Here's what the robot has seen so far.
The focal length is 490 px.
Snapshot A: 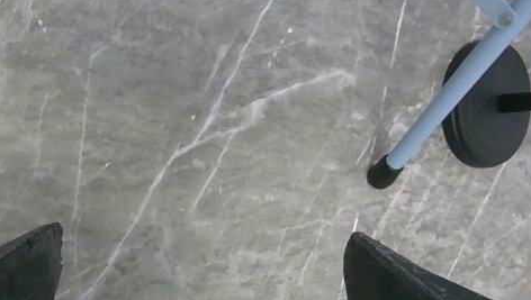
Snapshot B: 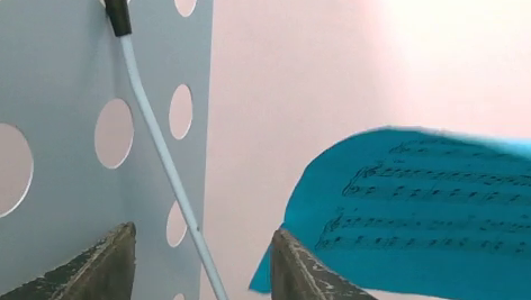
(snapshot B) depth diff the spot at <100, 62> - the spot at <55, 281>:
3.3 cm
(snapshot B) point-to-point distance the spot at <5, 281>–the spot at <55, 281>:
2.1 cm
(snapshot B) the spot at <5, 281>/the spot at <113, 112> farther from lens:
The spot at <113, 112>
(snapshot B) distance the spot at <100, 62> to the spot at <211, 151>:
66.6 cm
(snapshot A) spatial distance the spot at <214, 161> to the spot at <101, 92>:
8.3 cm
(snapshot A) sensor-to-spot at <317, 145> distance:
35.8 cm
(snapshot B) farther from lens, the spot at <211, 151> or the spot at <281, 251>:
The spot at <211, 151>
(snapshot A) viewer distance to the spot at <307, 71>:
35.1 cm
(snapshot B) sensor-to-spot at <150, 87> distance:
15.2 cm
